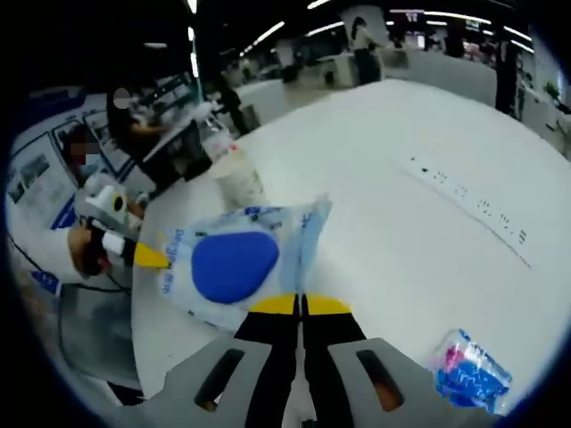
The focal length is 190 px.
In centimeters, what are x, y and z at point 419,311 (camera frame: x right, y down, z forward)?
(11.9, 10.0, 13.3)

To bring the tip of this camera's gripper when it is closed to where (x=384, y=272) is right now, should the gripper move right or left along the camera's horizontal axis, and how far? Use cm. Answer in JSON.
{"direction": "right", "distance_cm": 8.2}

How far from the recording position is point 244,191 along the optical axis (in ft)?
0.919

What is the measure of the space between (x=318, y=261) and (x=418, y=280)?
4.48 inches

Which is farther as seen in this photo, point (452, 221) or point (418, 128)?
point (418, 128)

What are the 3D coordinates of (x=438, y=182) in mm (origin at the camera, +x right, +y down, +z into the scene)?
(214, -40, 224)

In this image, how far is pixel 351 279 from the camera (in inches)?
7.24

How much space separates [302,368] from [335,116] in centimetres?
55.1

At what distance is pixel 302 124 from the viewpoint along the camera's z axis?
50.2 centimetres

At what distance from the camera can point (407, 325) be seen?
12.9 cm

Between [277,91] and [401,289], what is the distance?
2015 mm

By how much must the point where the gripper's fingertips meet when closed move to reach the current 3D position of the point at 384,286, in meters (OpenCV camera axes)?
(0.078, 0.024, 0.038)

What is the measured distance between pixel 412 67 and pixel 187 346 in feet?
3.936

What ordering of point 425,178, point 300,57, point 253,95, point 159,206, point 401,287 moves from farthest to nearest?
1. point 300,57
2. point 253,95
3. point 159,206
4. point 425,178
5. point 401,287

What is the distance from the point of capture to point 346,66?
2.969 m

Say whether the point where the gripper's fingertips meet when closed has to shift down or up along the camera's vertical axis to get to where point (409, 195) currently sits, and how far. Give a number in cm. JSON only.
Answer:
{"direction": "up", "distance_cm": 7.3}

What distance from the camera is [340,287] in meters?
0.181

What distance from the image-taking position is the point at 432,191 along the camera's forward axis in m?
0.219

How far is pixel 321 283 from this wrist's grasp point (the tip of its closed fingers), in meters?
0.065

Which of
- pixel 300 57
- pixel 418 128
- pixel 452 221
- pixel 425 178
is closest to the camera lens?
pixel 452 221

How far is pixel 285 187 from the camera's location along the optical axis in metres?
0.323

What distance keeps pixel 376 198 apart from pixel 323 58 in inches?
185.42

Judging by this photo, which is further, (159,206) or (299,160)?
(159,206)

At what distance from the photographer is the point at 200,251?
0.195m

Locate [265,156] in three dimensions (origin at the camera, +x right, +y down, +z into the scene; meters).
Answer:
(-0.072, -0.123, 0.430)

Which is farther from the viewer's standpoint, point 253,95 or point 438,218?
point 253,95

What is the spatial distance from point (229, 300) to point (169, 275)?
0.096 m
